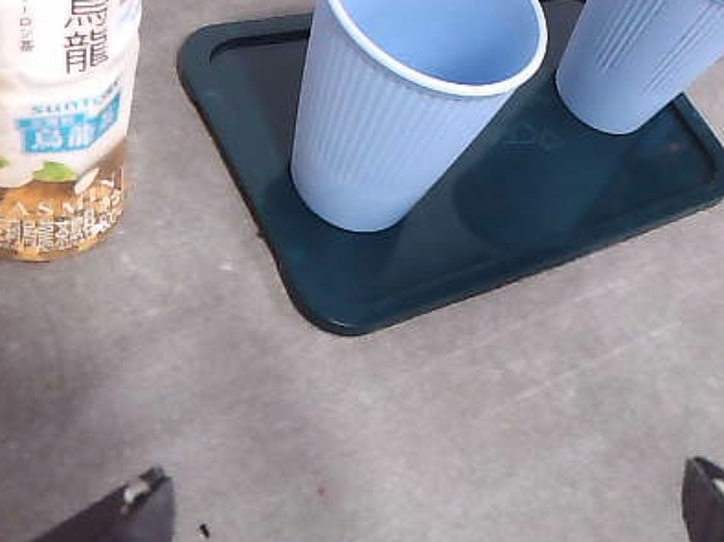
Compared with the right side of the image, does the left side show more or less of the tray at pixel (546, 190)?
less

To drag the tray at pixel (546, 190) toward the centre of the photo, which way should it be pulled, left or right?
left

